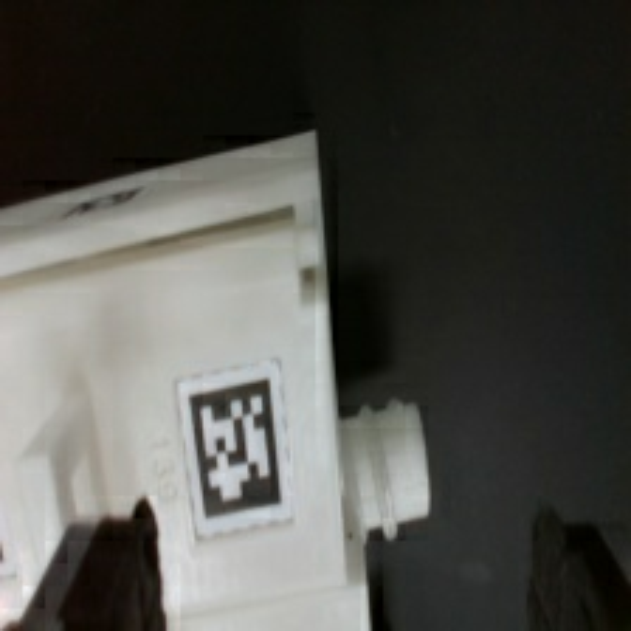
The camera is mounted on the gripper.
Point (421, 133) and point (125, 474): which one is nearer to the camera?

point (125, 474)

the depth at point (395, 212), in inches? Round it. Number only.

6

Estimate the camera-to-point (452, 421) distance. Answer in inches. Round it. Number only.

7

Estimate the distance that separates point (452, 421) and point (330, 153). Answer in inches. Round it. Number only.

3

